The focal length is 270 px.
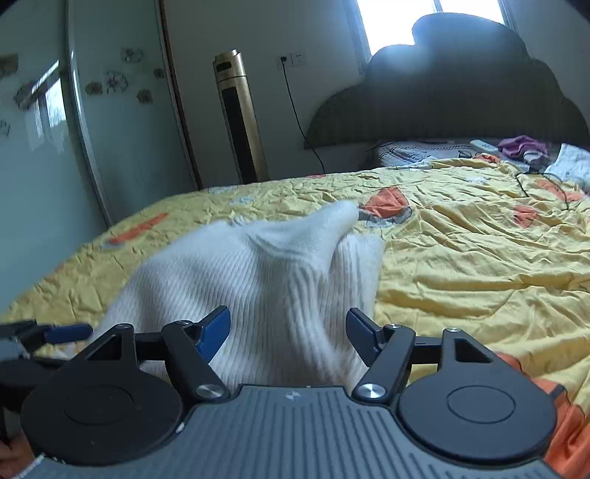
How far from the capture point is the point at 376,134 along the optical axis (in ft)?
4.460

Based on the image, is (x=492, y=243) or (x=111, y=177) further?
(x=111, y=177)

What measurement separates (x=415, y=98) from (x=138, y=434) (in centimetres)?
160.5

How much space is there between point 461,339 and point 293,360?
84 mm

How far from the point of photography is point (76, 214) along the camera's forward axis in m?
0.858

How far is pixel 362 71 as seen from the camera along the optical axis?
1.252 metres

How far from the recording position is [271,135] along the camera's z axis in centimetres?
148.9

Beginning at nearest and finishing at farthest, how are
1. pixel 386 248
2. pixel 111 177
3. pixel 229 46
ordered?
pixel 386 248, pixel 111 177, pixel 229 46

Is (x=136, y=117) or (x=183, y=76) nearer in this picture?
(x=136, y=117)

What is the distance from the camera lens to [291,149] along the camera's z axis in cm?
149.9

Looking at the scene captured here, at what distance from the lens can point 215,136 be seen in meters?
1.581

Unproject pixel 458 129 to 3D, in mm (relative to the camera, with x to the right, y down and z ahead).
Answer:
(941, -653, 1233)

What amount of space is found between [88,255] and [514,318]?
772 millimetres

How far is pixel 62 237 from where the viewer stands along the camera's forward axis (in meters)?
0.791

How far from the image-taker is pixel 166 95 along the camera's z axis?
4.527 ft

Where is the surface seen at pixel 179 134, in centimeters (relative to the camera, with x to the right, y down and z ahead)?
(-70.7, -71.1, 154.4)

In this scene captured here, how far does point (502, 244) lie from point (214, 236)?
35.7cm

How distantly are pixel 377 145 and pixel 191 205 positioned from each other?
3.232ft

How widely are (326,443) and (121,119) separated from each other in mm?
1464

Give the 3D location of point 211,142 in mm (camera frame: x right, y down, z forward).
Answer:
(-503, -654, 1604)

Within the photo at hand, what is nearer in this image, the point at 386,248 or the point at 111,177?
the point at 386,248

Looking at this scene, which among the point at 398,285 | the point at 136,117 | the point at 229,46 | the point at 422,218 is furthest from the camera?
the point at 229,46

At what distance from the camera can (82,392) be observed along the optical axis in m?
0.045
